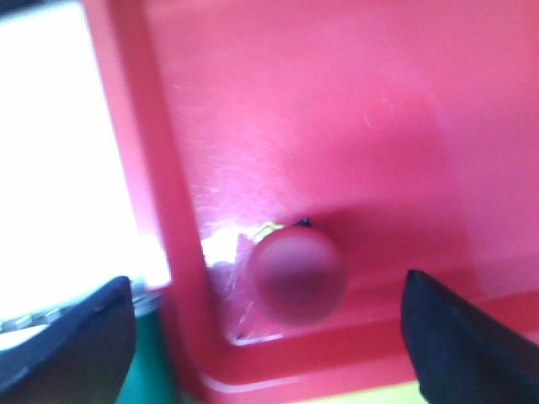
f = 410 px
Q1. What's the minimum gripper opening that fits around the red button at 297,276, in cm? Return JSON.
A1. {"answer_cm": 3.8}

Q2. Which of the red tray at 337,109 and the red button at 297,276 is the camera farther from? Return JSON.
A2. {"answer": "red tray"}

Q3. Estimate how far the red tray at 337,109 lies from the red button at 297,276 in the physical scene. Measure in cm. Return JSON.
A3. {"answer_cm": 10.9}

